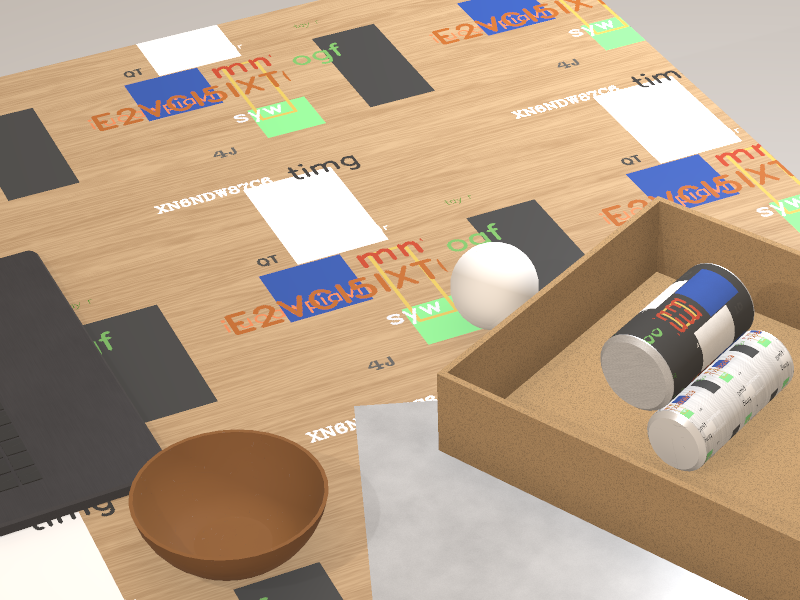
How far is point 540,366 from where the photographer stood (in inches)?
74.58

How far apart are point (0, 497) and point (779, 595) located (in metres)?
0.58

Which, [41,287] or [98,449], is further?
[41,287]

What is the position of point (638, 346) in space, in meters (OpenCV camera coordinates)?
(0.177, 0.035, 1.753)

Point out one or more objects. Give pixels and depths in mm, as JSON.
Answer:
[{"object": "can", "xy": [677, 336], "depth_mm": 1764}]

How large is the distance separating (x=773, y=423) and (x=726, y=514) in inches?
7.90

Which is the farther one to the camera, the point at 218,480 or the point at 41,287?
the point at 41,287

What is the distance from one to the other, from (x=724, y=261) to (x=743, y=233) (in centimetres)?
3.8

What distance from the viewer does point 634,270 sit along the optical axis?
1967 millimetres

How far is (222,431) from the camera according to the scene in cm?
176.6

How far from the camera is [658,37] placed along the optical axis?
3743mm

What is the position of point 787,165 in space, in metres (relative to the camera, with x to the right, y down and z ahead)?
(0.564, -0.196, 3.432)

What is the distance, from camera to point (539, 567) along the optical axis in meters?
1.71

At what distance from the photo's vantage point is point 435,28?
2356mm

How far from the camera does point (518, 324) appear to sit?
6.039ft

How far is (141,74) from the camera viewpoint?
230.0 cm

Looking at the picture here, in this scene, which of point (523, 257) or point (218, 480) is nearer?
point (218, 480)

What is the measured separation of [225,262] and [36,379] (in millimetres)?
224
